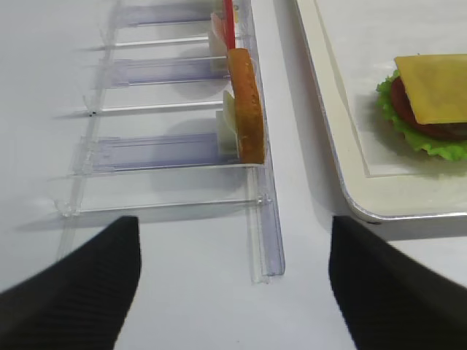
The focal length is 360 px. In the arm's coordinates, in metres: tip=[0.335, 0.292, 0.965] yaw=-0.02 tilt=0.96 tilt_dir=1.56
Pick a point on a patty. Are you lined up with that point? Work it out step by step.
Patty: pixel (446, 131)
Where the gripper would land if it went straight down: (240, 323)
Gap right in the image ≈ 0.177 m
Gap up in the image ≈ 0.141 m
Image right, in the arm's axes = (cos(yaw), sin(yaw)) = (cos(-0.02), sin(-0.02)) = (1.000, -0.020)
Image up, in the arm's axes = (-sin(yaw), cos(yaw)) = (0.020, 1.000)
Move = gap right * image right + gap up * image up = 0.177 * (1.000, -0.020) + 0.141 * (0.020, 1.000) = (0.180, 0.137) m
New position = tip + move = (0.335, 0.292) + (0.180, 0.137) = (0.515, 0.429) m
Length of the move = sqrt(0.180^2 + 0.137^2) = 0.226 m
Lined up (within 0.02 m)? 0.226 >= 0.02, so no
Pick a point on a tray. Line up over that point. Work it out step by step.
Tray: pixel (428, 192)
Where the gripper would land if it went straight down: (240, 323)
Gap right in the image ≈ 0.162 m
Gap up in the image ≈ 0.099 m
Image right, in the arm's axes = (cos(yaw), sin(yaw)) = (cos(-0.02), sin(-0.02)) = (1.000, -0.020)
Image up, in the arm's axes = (-sin(yaw), cos(yaw)) = (0.020, 1.000)
Move = gap right * image right + gap up * image up = 0.162 * (1.000, -0.020) + 0.099 * (0.020, 1.000) = (0.164, 0.096) m
New position = tip + move = (0.335, 0.292) + (0.164, 0.096) = (0.499, 0.388) m
Length of the move = sqrt(0.164^2 + 0.096^2) = 0.190 m
Lined up before moving (within 0.02 m)? 0.190 >= 0.02, so no
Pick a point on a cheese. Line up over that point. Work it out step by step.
Cheese: pixel (433, 78)
Where the gripper would land if it went straight down: (240, 323)
Gap right in the image ≈ 0.176 m
Gap up in the image ≈ 0.190 m
Image right, in the arm's axes = (cos(yaw), sin(yaw)) = (cos(-0.02), sin(-0.02)) = (1.000, -0.020)
Image up, in the arm's axes = (-sin(yaw), cos(yaw)) = (0.020, 1.000)
Move = gap right * image right + gap up * image up = 0.176 * (1.000, -0.020) + 0.190 * (0.020, 1.000) = (0.180, 0.186) m
New position = tip + move = (0.335, 0.292) + (0.180, 0.186) = (0.515, 0.478) m
Length of the move = sqrt(0.180^2 + 0.186^2) = 0.259 m
Lined up before moving (within 0.02 m)? 0.259 >= 0.02, so no
